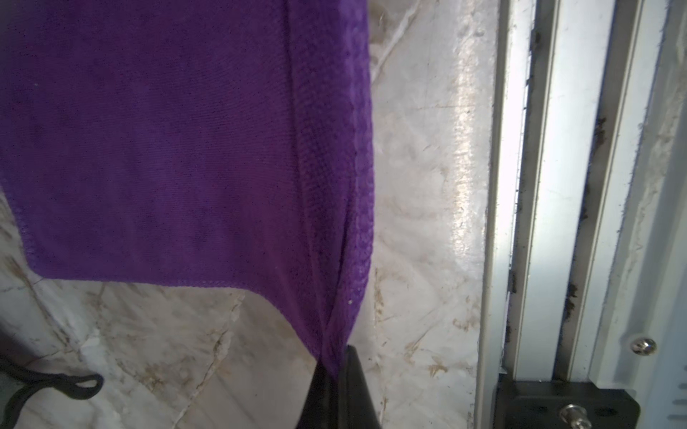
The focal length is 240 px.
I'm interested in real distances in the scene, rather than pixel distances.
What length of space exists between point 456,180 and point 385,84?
0.183 ft

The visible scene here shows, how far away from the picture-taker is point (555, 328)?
13.6 cm

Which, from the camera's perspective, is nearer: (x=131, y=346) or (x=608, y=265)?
(x=608, y=265)

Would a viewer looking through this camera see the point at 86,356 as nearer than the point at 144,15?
No

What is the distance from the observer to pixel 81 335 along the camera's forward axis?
18.2cm

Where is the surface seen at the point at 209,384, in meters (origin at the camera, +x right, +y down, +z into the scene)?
(-0.097, 0.114, 0.180)

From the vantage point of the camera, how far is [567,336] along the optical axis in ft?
0.448

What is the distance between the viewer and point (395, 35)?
0.107m

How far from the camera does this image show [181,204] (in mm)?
132

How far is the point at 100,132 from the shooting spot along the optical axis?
0.416ft

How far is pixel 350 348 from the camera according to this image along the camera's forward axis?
0.299ft

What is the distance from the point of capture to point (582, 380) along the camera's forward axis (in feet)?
0.467

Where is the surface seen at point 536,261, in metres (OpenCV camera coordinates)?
(0.104, 0.020, 0.127)

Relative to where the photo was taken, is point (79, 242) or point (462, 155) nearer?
point (462, 155)

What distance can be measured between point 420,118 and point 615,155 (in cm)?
8.9

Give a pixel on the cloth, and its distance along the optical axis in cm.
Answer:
(167, 148), 12.2 cm

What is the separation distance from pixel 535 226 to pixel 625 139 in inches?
1.92

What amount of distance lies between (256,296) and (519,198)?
0.514 feet
